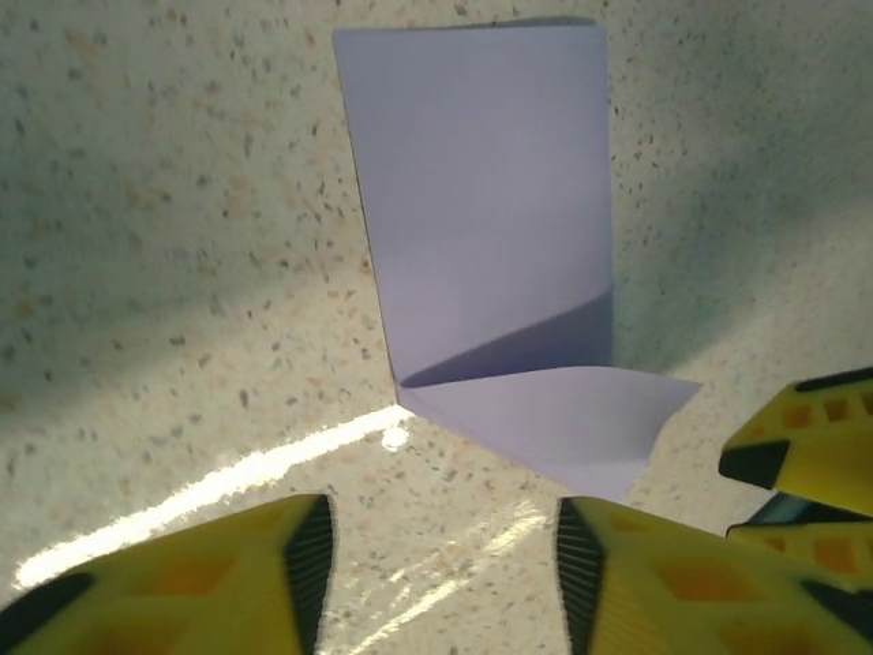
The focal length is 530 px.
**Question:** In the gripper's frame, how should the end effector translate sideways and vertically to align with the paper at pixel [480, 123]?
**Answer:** Right by 1.0 centimetres, up by 5.5 centimetres.

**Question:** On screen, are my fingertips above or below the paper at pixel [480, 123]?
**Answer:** Below.

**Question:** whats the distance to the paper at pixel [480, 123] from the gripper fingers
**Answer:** About 11.8 centimetres.

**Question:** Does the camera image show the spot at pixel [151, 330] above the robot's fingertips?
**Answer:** Yes.

